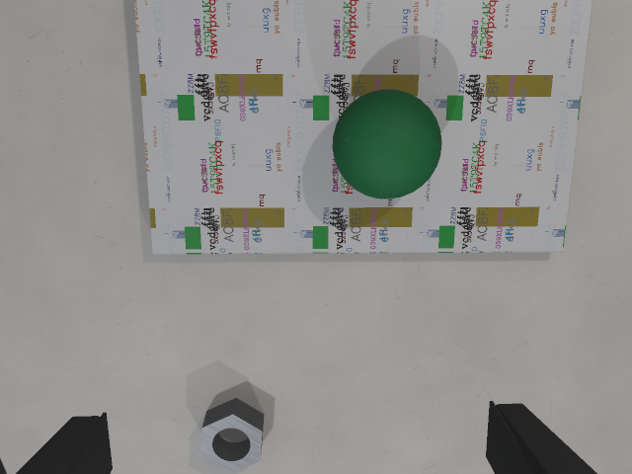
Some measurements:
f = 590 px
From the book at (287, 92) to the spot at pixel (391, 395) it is 210 mm.
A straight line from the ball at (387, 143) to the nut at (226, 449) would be 237 mm long.
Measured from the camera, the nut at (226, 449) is 396 mm away.
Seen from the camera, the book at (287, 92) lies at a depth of 331 mm.
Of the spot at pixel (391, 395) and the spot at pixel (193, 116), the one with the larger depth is the spot at pixel (391, 395).
